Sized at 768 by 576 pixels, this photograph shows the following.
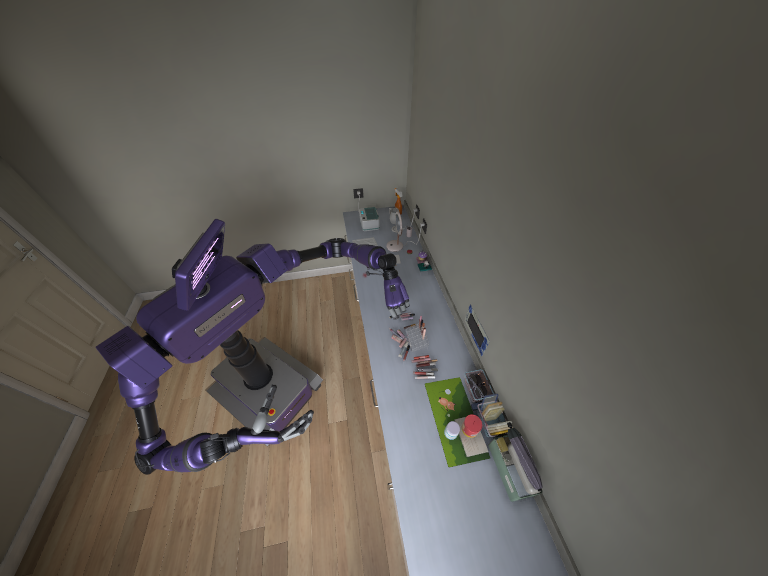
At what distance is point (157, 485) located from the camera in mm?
1889

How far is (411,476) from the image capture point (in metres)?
1.27

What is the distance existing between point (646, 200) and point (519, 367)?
0.79 meters

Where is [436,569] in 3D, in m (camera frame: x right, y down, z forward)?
(0.197, 1.058, 1.078)

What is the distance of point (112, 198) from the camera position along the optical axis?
7.172 ft

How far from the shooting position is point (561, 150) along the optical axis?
0.83 m

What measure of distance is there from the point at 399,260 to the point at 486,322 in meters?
0.94

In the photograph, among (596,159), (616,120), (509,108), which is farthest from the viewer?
(509,108)

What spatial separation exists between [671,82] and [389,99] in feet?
6.13

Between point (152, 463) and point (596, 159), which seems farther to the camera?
point (152, 463)

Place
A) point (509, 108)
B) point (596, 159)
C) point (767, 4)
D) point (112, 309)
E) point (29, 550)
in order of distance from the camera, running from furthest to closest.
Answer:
point (112, 309)
point (29, 550)
point (509, 108)
point (596, 159)
point (767, 4)

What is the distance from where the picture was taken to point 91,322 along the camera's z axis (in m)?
2.35

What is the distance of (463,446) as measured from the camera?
1.35 m

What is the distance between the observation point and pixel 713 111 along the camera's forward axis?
499mm

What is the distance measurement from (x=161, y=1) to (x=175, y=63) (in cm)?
26.8

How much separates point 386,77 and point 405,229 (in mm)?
1083

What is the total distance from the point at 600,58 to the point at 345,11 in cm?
165.4

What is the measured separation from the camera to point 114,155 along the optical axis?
1986 mm

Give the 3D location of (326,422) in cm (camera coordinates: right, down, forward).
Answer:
(-43.1, 100.7, 214.8)

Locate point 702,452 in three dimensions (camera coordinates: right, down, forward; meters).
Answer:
(0.659, 0.340, 0.593)

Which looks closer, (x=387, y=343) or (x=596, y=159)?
(x=596, y=159)

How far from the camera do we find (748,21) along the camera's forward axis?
1.458ft

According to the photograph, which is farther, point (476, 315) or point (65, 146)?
point (65, 146)
